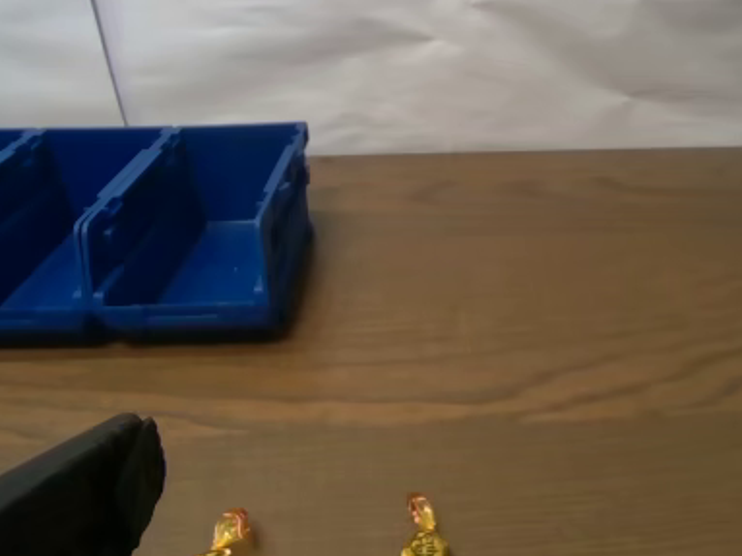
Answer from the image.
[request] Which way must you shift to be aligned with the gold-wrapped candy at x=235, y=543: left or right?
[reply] Left
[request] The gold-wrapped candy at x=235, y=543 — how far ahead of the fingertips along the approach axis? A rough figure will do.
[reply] ~4 inches
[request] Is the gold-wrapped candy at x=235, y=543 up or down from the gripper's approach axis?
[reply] Down
